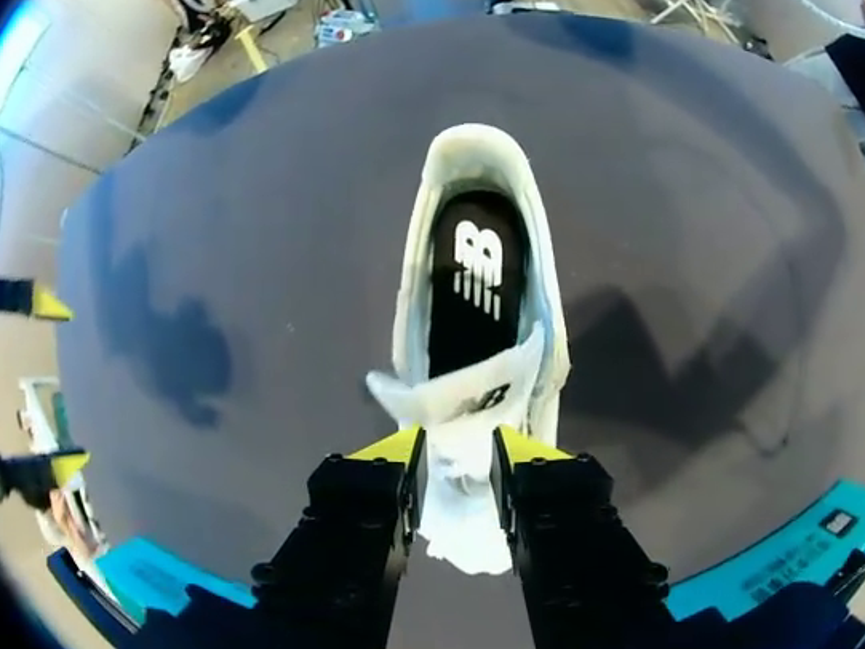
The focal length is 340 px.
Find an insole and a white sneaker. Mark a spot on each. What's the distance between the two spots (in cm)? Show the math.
Insole: pixel (480, 240), depth ≈ 20.7 cm
White sneaker: pixel (480, 333), depth ≈ 21.0 cm
Gap in the image plane ≈ 5.7 cm
Depth gap = 21.0 - 20.7 = 0.3 cm
Total distance = √(gap in the image plane² + depth gap²) = √(5.7² + 0.3²) = 5.7 cm
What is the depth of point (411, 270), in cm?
17.0
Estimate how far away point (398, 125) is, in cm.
26.7
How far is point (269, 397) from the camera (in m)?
0.255
